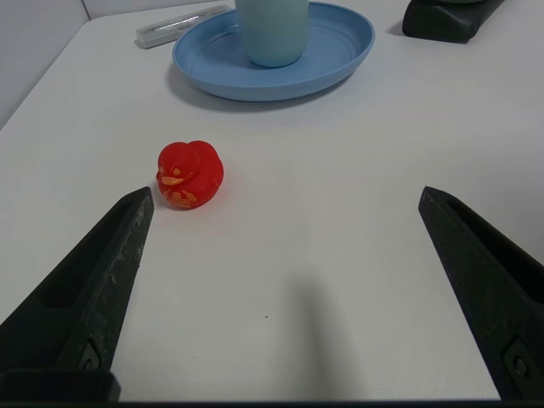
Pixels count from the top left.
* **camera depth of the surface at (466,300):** 9.9 cm
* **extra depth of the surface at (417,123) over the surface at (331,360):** 12.1 cm
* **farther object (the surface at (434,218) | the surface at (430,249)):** the surface at (430,249)
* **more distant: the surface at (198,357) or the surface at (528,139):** the surface at (528,139)
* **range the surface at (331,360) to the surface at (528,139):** 21.8 cm
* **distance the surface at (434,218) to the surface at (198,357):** 12.6 cm
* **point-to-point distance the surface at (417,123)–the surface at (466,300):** 22.0 cm
